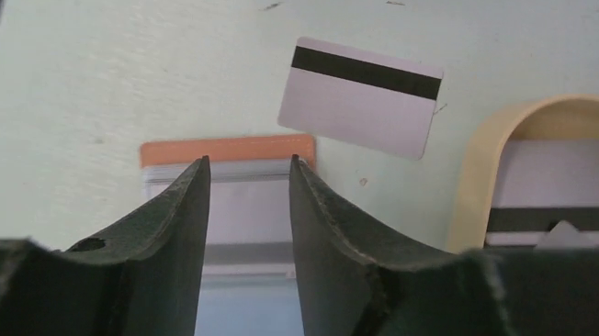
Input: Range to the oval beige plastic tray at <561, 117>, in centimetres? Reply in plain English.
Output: The distance from the camera to the oval beige plastic tray at <561, 117> is 21.6cm.
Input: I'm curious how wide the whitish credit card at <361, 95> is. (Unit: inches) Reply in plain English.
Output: The whitish credit card at <361, 95> has a width of 2.1in.
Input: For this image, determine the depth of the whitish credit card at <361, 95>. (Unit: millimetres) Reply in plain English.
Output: The whitish credit card at <361, 95> lies at roughly 231mm from the camera.
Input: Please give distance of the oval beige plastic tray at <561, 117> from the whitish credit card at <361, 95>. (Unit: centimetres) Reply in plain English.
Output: distance from the oval beige plastic tray at <561, 117> to the whitish credit card at <361, 95> is roughly 10.9cm
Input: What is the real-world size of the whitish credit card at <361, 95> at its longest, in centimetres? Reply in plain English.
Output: The estimate for the length of the whitish credit card at <361, 95> is 8.5cm.
